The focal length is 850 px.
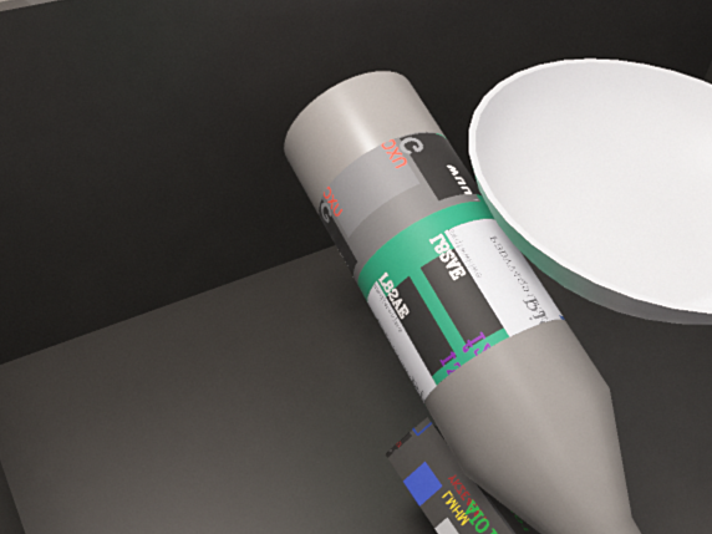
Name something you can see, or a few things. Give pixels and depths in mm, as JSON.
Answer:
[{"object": "bottle", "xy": [481, 340], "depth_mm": 360}, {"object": "box", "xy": [471, 515], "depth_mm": 382}, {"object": "bowl", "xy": [656, 192], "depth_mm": 459}]

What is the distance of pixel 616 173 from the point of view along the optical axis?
46.6cm

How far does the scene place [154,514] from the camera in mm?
443

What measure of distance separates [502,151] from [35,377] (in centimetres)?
29.5

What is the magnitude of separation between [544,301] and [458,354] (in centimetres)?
4.8

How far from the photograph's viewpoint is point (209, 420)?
48.4cm

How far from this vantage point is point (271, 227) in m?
0.542

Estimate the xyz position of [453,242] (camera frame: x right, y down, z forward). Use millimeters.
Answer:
(44, -11, 378)

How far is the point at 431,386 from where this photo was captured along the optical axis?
375mm

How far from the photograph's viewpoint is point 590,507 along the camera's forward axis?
347mm

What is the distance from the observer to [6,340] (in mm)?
491

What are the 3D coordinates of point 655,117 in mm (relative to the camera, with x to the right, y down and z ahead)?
(168, -84, 471)

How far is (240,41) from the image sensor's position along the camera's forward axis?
1.428 feet
